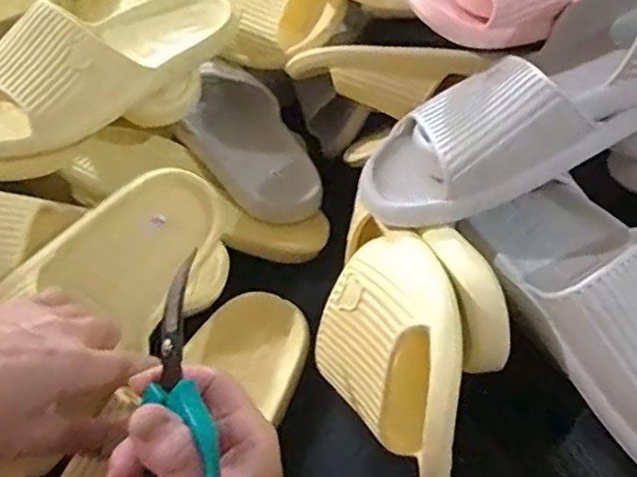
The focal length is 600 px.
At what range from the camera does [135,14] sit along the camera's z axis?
0.570 metres

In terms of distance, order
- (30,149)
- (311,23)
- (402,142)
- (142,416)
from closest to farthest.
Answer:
1. (142,416)
2. (402,142)
3. (30,149)
4. (311,23)

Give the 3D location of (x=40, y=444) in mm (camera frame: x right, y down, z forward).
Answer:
(-141, 105, 349)

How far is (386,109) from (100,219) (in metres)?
0.277

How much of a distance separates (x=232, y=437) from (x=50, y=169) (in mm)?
313

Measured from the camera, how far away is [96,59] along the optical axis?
49.6 centimetres

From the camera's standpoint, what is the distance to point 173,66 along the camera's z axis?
539 mm

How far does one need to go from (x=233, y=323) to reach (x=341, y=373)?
140mm

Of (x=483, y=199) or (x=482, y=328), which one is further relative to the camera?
(x=483, y=199)

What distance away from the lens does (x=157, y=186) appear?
0.468m

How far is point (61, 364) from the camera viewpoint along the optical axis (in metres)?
0.340

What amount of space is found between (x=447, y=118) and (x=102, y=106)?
0.282m

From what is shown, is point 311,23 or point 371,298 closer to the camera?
point 371,298

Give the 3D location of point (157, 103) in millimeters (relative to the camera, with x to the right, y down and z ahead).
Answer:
(-137, -120, 544)

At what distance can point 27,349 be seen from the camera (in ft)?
1.086

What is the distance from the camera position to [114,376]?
0.363 meters

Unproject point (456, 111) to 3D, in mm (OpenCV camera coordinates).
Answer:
(99, -90, 411)

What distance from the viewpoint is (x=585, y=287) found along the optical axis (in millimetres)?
322

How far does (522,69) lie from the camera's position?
0.385 meters

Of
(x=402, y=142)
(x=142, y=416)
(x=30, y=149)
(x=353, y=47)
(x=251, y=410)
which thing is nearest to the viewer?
(x=142, y=416)

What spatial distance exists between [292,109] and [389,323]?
1.749ft

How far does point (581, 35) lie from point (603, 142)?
109mm
